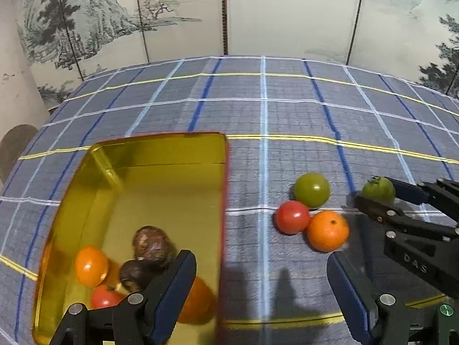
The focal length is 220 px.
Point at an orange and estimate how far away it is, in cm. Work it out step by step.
Pixel: (327, 232)
Endpoints: (327, 210), (327, 251)
Apparent size = 251 - 210 = 41 px
Real size: about 3.7 cm
Distance from the camera = focal length * real size / apparent size = 220 * 3.7 / 41 = 19.9 cm
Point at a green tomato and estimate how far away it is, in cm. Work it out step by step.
Pixel: (311, 188)
Endpoints: (297, 179), (328, 199)
Apparent size = sqrt((328 - 297)^2 + (199 - 179)^2) = 37 px
Real size: about 3.6 cm
Distance from the camera = focal length * real size / apparent size = 220 * 3.6 / 37 = 21.4 cm
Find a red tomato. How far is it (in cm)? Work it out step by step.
Pixel: (292, 216)
Endpoints: (274, 220), (309, 214)
Apparent size = sqrt((309 - 274)^2 + (220 - 214)^2) = 36 px
Real size: about 3.2 cm
Distance from the camera = focal length * real size / apparent size = 220 * 3.2 / 36 = 19.6 cm
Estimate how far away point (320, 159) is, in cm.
27.0
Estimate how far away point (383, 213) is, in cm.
17.0
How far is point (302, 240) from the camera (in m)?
0.206
